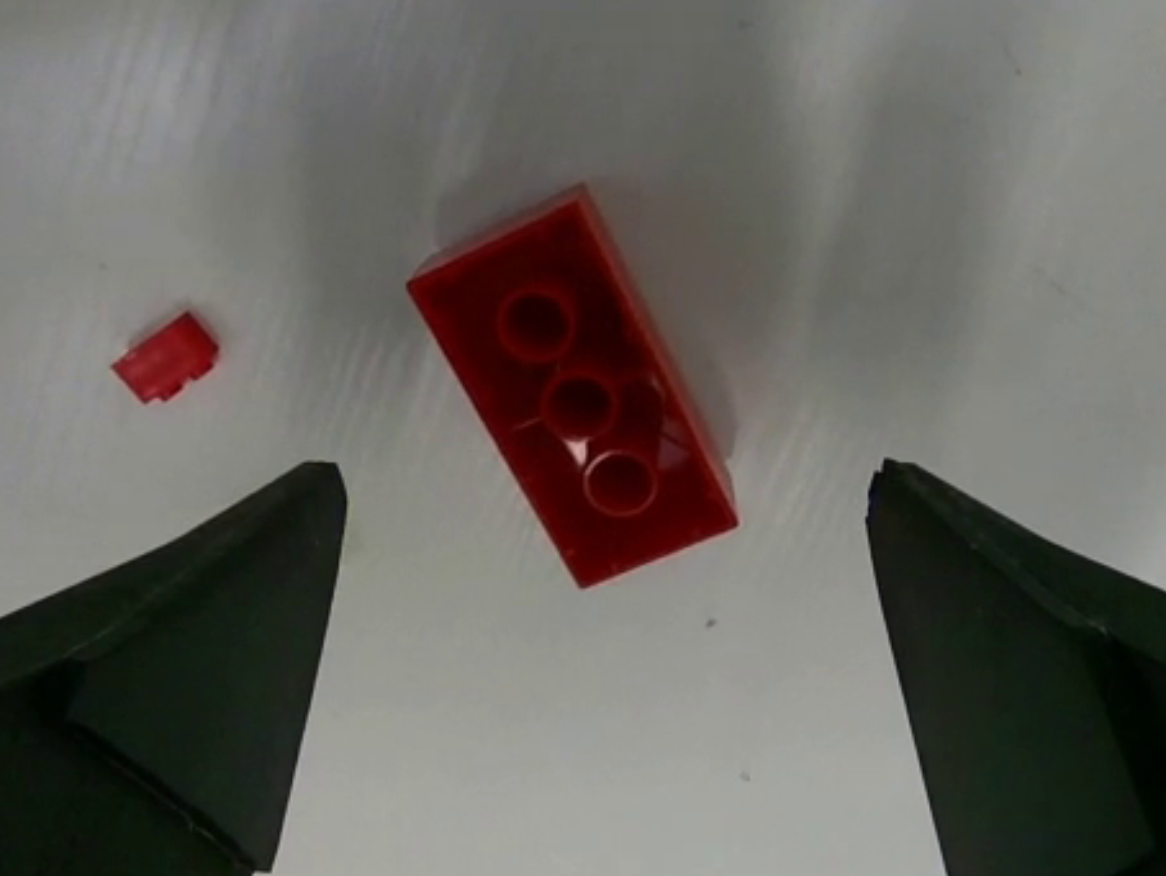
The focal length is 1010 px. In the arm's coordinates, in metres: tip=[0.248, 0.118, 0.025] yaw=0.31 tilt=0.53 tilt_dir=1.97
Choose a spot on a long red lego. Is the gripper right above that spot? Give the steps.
Long red lego: pixel (535, 312)
Going straight down, the gripper lands at: (608, 436)
Error right in the image ~ -0.012 m
Error up in the image ~ 0.021 m
Image right, in the arm's axes = (cos(yaw), sin(yaw)) = (cos(0.31), sin(0.31)) = (0.952, 0.305)
Image up, in the arm's axes = (-sin(yaw), cos(yaw)) = (-0.305, 0.952)
Move = error right * image right + error up * image up = -0.012 * (0.952, 0.305) + 0.021 * (-0.305, 0.952) = (-0.018, 0.016) m
Target = tip + move = (0.248, 0.118) + (-0.018, 0.016) = (0.230, 0.134) m
Length of the move = sqrt((-0.018)**2 + 0.016**2) = 0.024 m
Lined up (within 0.02 m)? 0.024 >= 0.02, so no
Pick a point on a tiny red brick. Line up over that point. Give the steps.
Tiny red brick: pixel (165, 363)
Going straight down, the gripper lands at: (608, 436)
Error right in the image ~ -0.082 m
Error up in the image ~ 0.006 m
Image right, in the arm's axes = (cos(yaw), sin(yaw)) = (cos(0.31), sin(0.31)) = (0.952, 0.305)
Image up, in the arm's axes = (-sin(yaw), cos(yaw)) = (-0.305, 0.952)
Move = error right * image right + error up * image up = -0.082 * (0.952, 0.305) + 0.006 * (-0.305, 0.952) = (-0.080, -0.019) m
Target = tip + move = (0.248, 0.118) + (-0.080, -0.019) = (0.168, 0.099) m
Length of the move = sqrt((-0.080)**2 + (-0.019)**2) = 0.082 m
Lined up already (within 0.02 m)? 0.082 >= 0.02, so no
